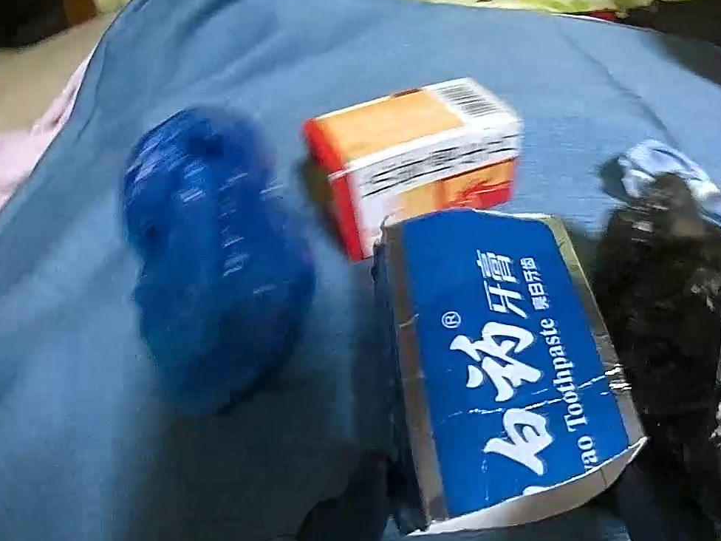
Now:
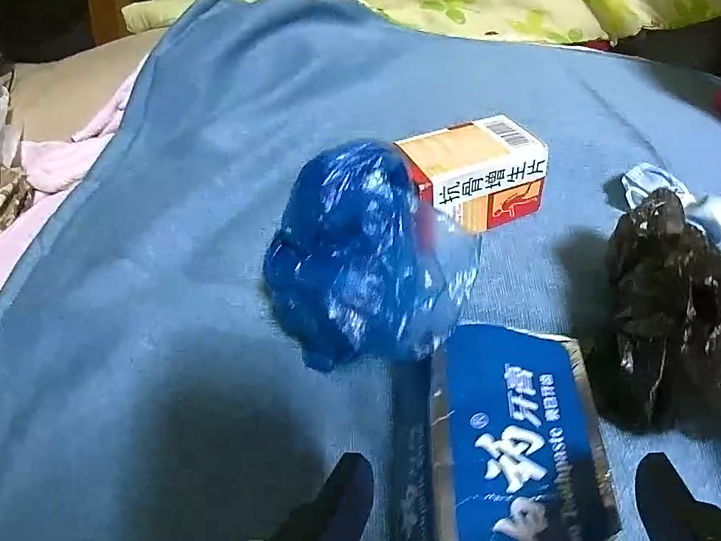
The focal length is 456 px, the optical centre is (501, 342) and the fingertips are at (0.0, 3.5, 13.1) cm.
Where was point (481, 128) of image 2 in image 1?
[432, 95]
